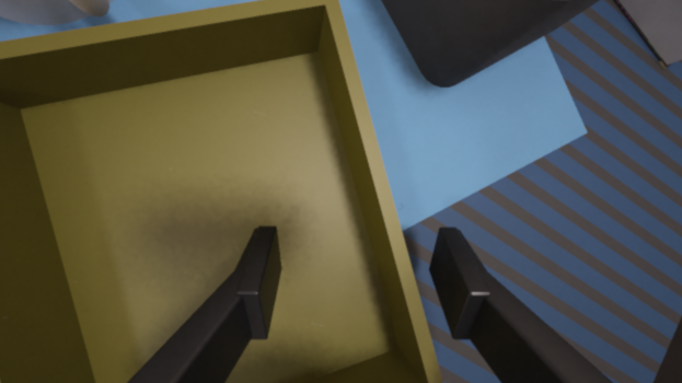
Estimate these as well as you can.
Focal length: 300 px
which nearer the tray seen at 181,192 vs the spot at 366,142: spot at 366,142
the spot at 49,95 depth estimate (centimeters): 12.9
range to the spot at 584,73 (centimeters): 18.3
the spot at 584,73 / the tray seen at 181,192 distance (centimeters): 23.9
